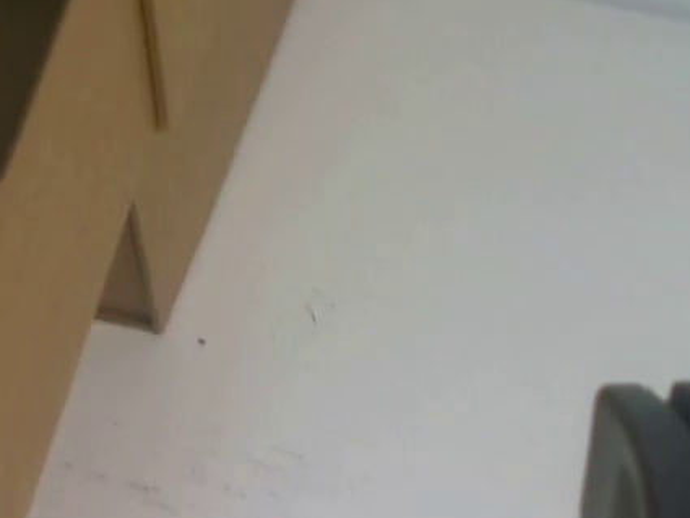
Out of point (521, 57) and point (73, 138), the one further from the camera is point (521, 57).
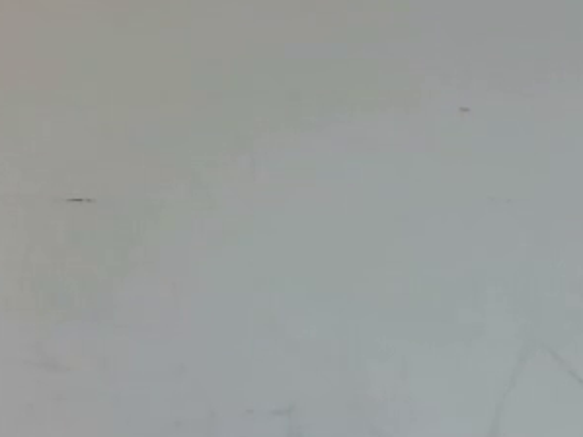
Out of point (106, 279) and point (92, 127), the one further from the camera is point (92, 127).
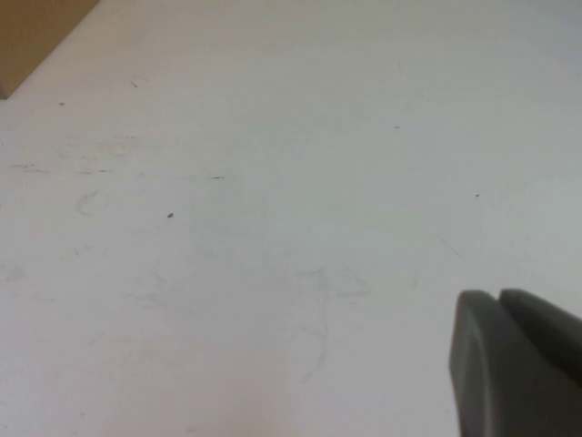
Out of point (354, 179) and point (226, 338), the one further from the camera is point (354, 179).
